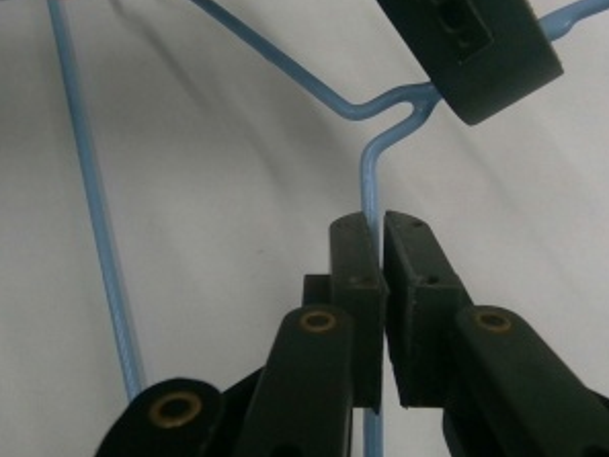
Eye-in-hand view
Q: Report the depth value at pixel x=148, y=136. Roughly is fine. Say it as you would aloud.
A: eighteen centimetres
Q: Tell me the distance from the camera to pixel x=222, y=121. Roughly is fine. Say it as you would aloud.
A: eighteen centimetres
Q: From this vantage point, how far off is pixel x=583, y=154? Roughly is fine. Say it as you would aloud.
A: eighteen centimetres
